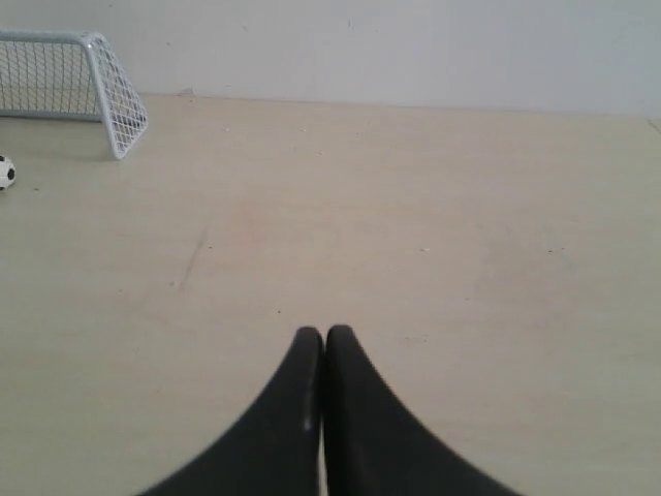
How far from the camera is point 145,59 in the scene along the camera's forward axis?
2.172 ft

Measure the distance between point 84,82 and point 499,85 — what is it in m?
0.536

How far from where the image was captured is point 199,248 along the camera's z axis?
0.428 meters

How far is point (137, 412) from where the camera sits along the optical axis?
30.2cm

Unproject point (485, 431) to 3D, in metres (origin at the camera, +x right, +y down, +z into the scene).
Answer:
(0.091, 0.118, 0.298)

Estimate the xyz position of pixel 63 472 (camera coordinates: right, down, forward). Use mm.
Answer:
(-141, 130, 272)

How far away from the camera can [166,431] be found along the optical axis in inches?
11.53

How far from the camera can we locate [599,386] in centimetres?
32.5

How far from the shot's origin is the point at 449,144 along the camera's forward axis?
594 millimetres

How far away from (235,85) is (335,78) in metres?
0.132

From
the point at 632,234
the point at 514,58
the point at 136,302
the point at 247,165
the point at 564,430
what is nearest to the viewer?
the point at 564,430

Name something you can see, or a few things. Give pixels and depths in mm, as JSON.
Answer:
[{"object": "goal", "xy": [71, 87], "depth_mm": 676}]

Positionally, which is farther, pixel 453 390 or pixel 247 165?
pixel 247 165

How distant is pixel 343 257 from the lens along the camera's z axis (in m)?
0.423

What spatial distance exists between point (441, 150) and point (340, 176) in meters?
0.133

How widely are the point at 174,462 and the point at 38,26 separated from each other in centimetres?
60.3

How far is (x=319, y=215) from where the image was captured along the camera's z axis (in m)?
0.471

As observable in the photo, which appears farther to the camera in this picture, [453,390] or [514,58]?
[514,58]
